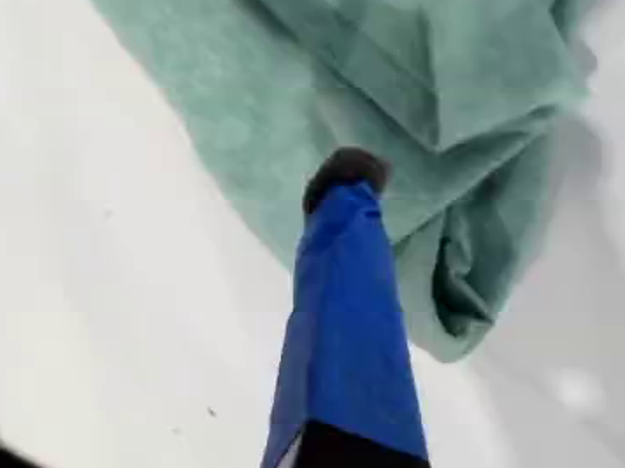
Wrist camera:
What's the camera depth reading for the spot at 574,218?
It's roughly 26.5 centimetres from the lens.
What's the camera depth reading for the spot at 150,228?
It's roughly 35.8 centimetres from the lens.
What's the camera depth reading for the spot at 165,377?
It's roughly 36.7 centimetres from the lens.
